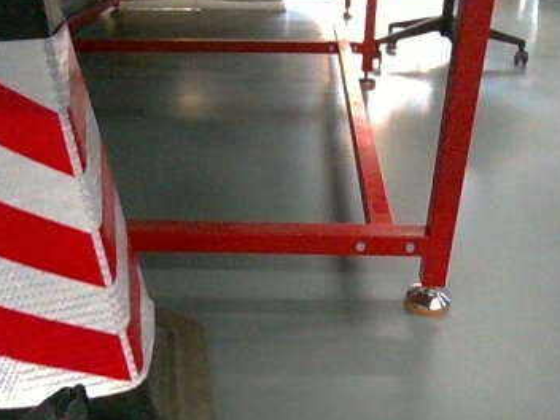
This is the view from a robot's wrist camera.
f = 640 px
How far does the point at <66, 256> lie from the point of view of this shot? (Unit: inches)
That's 27.6 in.

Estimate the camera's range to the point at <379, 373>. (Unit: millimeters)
Depth: 959 mm.

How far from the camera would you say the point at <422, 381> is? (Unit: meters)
About 0.945 m.

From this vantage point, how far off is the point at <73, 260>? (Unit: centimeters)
70.5 cm or so.

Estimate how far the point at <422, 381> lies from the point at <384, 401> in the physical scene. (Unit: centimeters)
They're about 7.8 cm apart.

